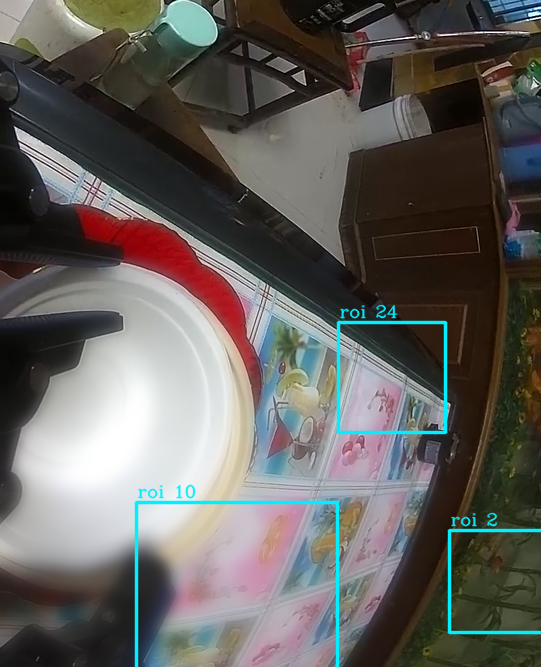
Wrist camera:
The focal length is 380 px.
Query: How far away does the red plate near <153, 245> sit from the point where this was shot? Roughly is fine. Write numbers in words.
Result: sixteen centimetres
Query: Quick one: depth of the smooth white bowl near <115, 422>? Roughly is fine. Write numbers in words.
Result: fifteen centimetres
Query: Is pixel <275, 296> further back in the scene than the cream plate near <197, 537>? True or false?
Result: true
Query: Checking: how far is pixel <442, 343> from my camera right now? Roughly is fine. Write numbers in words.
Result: one hundred thirty-two centimetres
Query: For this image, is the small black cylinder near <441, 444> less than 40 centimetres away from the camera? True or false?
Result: false
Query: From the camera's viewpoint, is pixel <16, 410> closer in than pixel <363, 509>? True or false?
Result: true
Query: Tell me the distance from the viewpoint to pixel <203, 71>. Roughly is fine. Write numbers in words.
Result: one hundred one centimetres
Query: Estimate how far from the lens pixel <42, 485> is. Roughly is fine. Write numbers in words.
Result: thirteen centimetres
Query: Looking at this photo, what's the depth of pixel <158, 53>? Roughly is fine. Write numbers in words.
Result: twenty-nine centimetres
